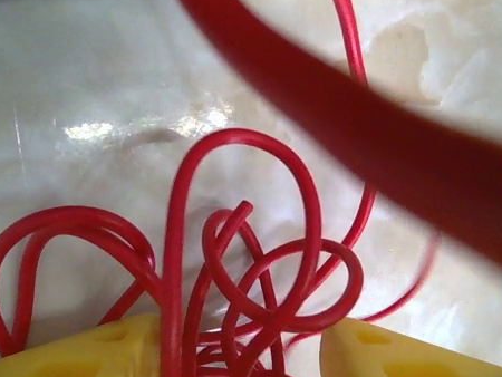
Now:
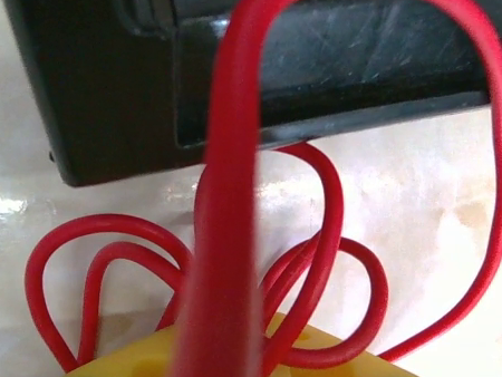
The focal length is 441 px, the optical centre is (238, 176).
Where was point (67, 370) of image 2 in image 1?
on the gripper
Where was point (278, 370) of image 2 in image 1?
on the gripper
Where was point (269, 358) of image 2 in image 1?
on the gripper
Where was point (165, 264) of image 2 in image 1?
on the gripper
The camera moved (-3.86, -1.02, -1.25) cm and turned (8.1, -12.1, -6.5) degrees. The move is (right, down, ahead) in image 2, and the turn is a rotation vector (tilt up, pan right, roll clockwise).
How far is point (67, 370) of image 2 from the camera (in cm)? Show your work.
In image 1: it moves with the camera, so can't triangulate
Estimated depth ≈ 7.9 cm
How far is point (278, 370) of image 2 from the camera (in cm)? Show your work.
In image 1: it moves with the camera, so can't triangulate
Estimated depth ≈ 6.7 cm
